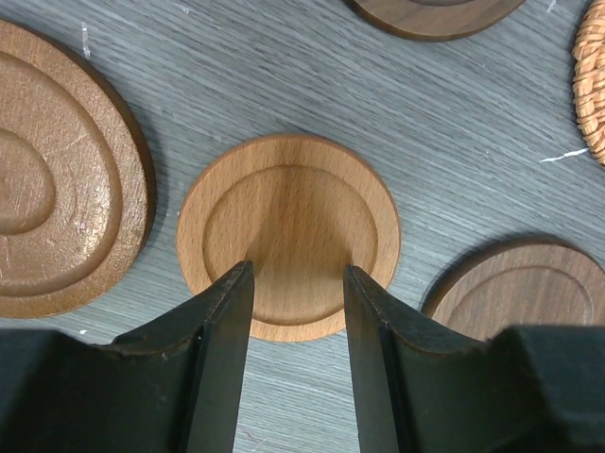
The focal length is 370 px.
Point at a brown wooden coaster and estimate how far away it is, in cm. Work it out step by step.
Location: (78, 184)
Edges: (77, 61), (77, 307)
Apparent size = 307 − 61 = 246 px
True size ≈ 9.1 cm
Depth = focal length × true size ÷ apparent size = 370 × 9.1 ÷ 246 = 13.7 cm
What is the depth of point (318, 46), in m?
0.129
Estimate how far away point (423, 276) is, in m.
0.165
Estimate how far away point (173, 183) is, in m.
0.143
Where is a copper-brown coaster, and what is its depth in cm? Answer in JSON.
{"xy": [515, 282], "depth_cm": 16.1}
